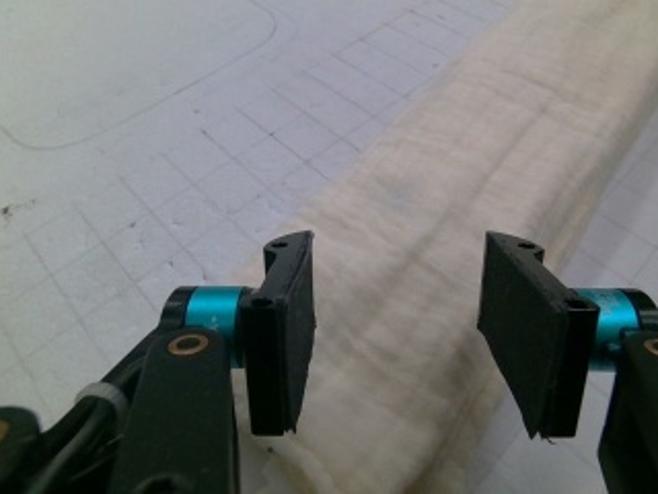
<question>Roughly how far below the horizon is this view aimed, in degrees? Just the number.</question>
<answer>55</answer>
